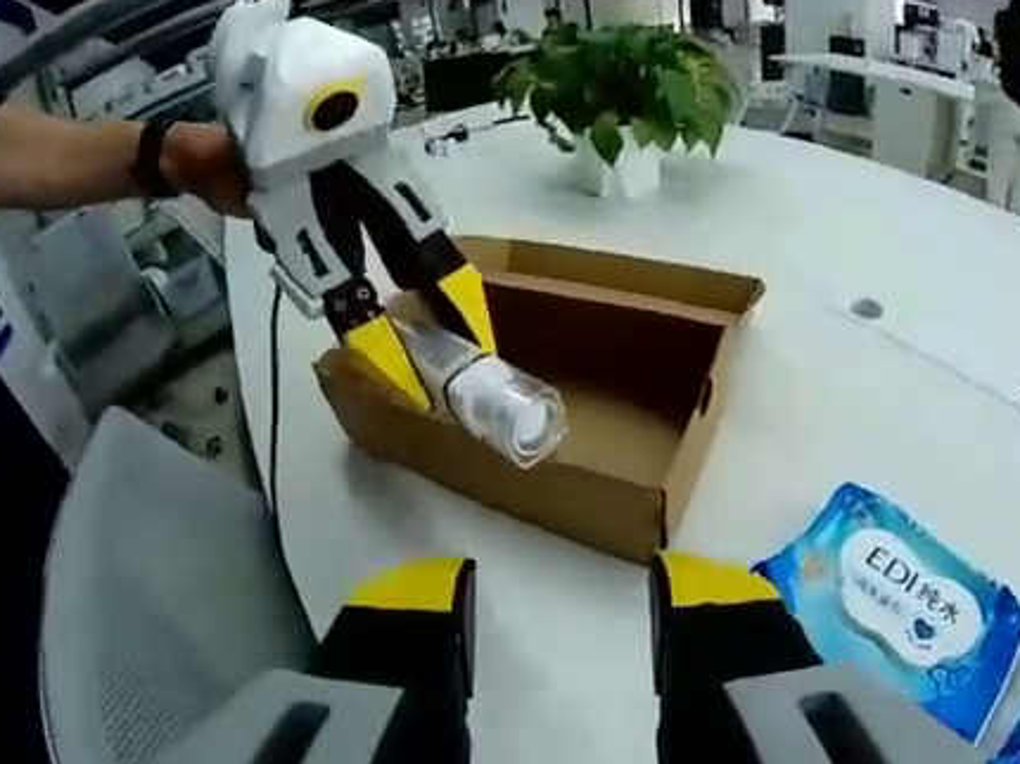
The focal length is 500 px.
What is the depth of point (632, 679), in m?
0.239
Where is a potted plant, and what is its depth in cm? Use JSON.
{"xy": [629, 93], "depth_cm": 64.7}
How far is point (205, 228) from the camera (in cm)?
95.6
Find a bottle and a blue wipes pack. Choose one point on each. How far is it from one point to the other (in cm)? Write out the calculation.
Bottle: pixel (506, 409), depth ≈ 18.1 cm
Blue wipes pack: pixel (881, 599), depth ≈ 20.7 cm
Difference across the image ≈ 22.9 cm
Depth difference = 20.7 - 18.1 = 2.6 cm
Straight-line distance = √(difference across the image² + depth difference²) = √(22.9² + 2.6²) = 23.0 cm
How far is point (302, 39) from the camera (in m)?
0.159
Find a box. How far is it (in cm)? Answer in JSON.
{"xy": [629, 335], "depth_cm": 40.5}
